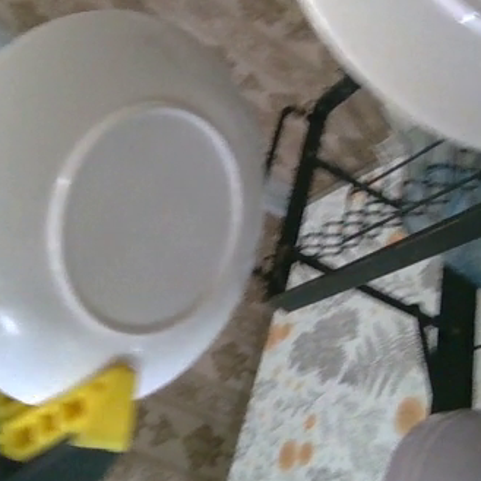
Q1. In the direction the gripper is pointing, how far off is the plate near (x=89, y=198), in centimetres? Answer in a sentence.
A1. Counting only the direction the gripper points, the plate near (x=89, y=198) is ahead of the jaw tips by 15.3 cm.

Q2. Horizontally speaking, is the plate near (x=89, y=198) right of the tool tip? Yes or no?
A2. No.

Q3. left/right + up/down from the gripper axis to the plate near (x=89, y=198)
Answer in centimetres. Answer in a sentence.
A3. It's 6.8 cm to the left and 3.2 cm down in the gripper's frame.

